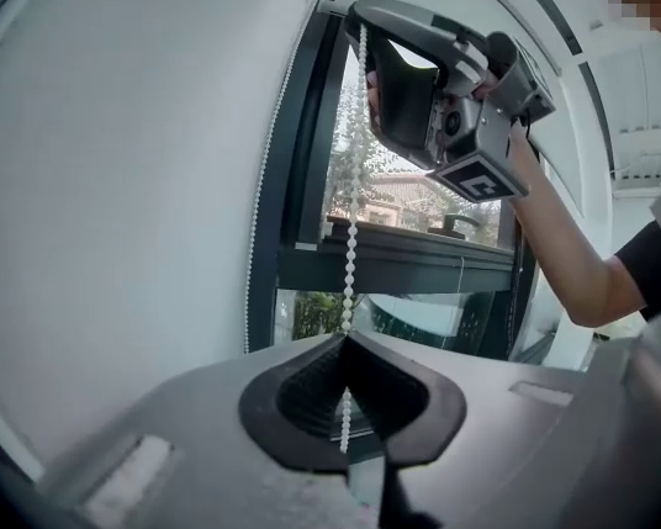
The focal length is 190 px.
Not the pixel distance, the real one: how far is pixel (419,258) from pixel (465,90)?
11.1in
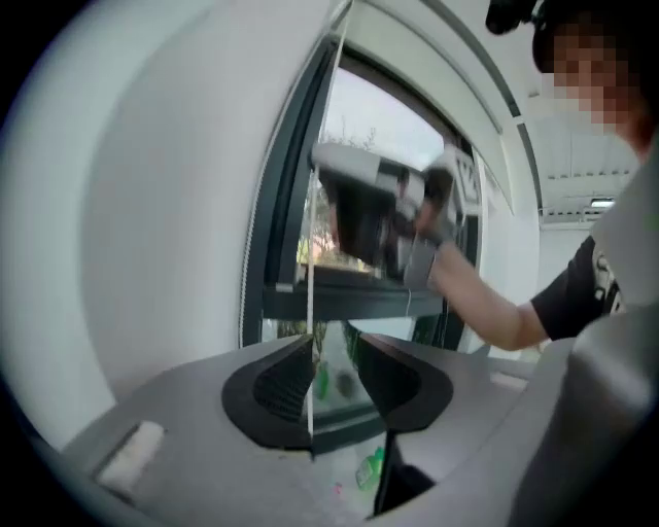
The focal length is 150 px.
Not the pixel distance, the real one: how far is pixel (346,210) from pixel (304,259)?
6.7in
